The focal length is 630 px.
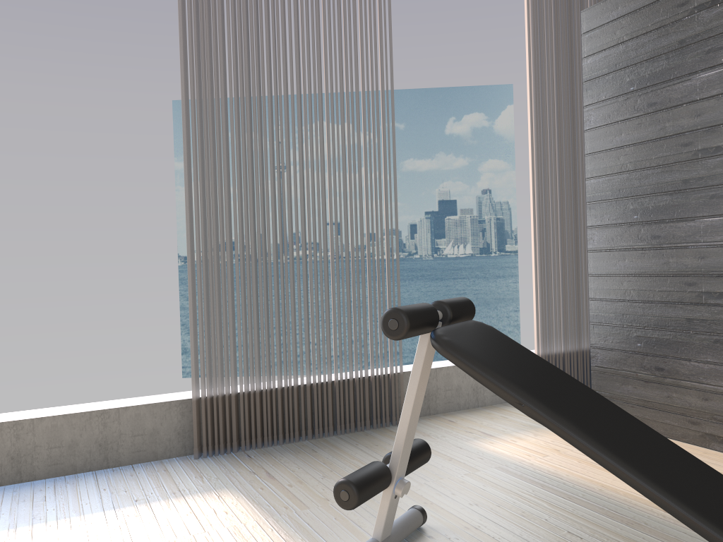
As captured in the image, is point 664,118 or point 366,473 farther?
point 664,118

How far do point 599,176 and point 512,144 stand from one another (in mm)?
30223

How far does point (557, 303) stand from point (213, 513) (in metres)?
2.46

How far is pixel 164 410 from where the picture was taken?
284 cm

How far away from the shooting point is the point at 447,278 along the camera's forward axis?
3238 centimetres

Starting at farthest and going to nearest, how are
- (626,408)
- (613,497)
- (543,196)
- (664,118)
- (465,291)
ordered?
1. (465,291)
2. (543,196)
3. (626,408)
4. (664,118)
5. (613,497)

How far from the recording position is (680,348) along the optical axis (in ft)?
9.29

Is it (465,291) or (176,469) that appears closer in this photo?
(176,469)

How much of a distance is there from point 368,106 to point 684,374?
6.48 feet

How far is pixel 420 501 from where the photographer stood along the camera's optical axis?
224 cm

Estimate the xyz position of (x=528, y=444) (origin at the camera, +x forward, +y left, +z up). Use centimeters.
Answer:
(288, -77, -80)

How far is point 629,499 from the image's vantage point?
2.20 meters

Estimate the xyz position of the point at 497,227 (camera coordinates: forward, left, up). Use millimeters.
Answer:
(32205, -6991, 2233)

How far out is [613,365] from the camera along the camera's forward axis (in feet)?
10.4

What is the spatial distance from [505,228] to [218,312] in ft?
100

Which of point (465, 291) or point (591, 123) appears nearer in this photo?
point (591, 123)

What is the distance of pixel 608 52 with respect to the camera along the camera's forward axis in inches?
123

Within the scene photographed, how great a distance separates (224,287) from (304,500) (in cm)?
106

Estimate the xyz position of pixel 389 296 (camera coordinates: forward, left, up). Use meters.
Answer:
(3.28, -0.15, -0.14)

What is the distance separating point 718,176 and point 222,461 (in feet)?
8.10

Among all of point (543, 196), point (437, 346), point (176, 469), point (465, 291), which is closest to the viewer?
point (437, 346)

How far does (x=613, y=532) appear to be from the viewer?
6.37 ft

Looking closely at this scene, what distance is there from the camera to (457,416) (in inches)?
135
